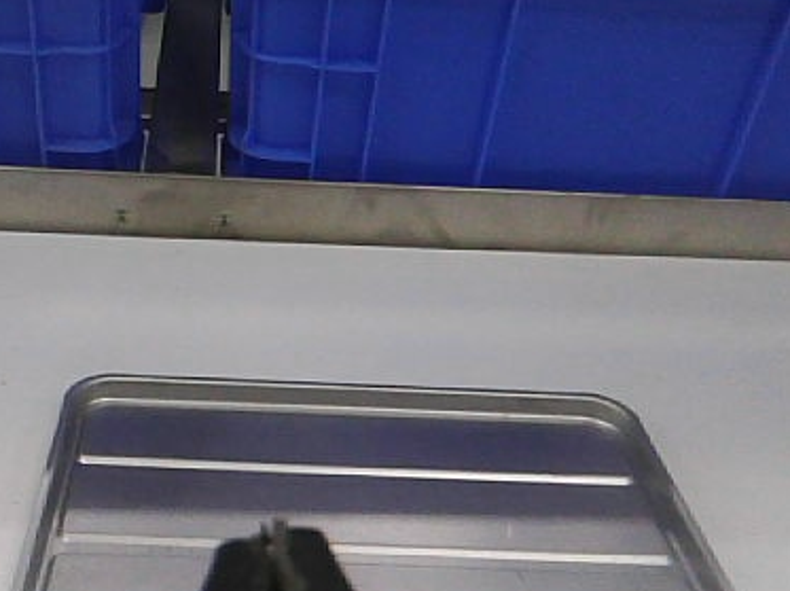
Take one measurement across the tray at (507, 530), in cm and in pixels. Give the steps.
Real span: about 23.4 cm
Edge pixels: (39, 511), (699, 534)
Span in pixels = sqrt((699 - 39)^2 + (534 - 511)^2) = 660 px
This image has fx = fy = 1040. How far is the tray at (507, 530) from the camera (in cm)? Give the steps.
Distance from the camera = focal length * real span / span in pixels = 1040 * 23.4 / 660 = 36.9 cm
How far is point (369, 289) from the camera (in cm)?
53.6
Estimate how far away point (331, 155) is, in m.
0.567
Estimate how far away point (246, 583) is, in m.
0.099
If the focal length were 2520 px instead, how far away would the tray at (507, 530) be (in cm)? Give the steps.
Distance from the camera = focal length * real span / span in pixels = 2520 * 23.4 / 660 = 89.3 cm
